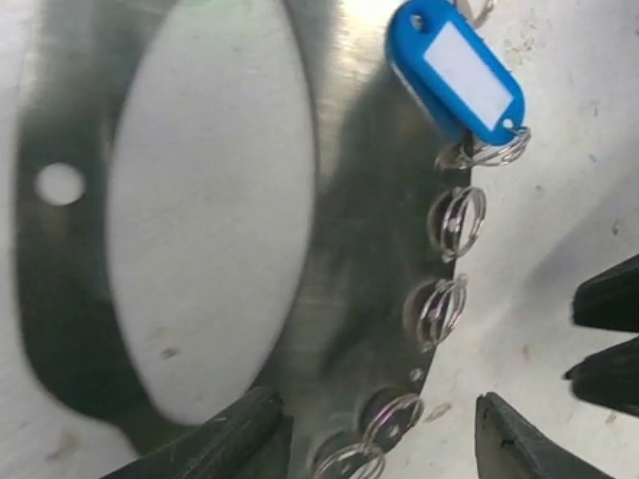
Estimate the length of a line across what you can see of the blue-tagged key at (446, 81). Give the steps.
Real size: about 2.5 cm
Edges: (421, 102), (488, 47)
Size in the image = sqrt((488 - 421)^2 + (102 - 47)^2) = 87 px
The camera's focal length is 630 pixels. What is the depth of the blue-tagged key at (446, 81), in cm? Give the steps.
Depth = focal length * real size / size in the image = 630 * 2.5 / 87 = 18.1 cm
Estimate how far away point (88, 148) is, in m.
0.139
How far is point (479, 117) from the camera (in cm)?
18.4
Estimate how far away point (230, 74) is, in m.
0.152
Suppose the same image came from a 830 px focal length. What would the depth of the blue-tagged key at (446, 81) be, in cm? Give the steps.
Depth = focal length * real size / size in the image = 830 * 2.5 / 87 = 23.9 cm
